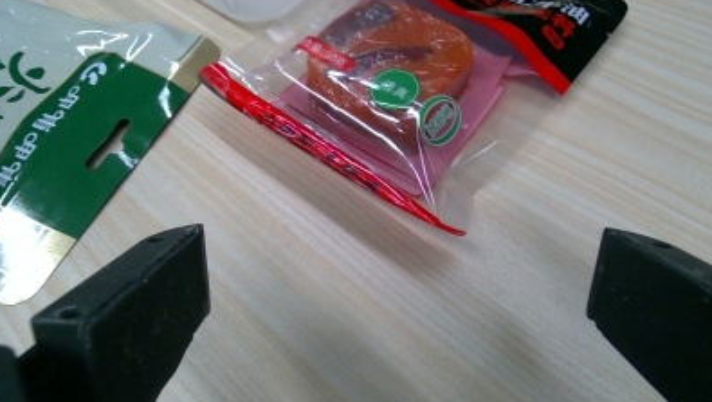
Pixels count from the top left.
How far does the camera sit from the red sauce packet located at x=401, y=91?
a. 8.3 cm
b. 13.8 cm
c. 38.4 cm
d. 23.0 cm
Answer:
b
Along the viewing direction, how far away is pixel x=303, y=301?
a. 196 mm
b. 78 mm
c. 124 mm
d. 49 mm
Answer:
c
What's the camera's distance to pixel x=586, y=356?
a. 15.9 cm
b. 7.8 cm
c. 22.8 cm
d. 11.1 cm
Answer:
d
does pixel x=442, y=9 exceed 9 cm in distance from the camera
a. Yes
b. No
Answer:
a
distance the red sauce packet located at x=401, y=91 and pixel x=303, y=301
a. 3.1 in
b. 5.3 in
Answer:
a
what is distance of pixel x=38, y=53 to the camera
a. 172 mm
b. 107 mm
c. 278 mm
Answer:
a
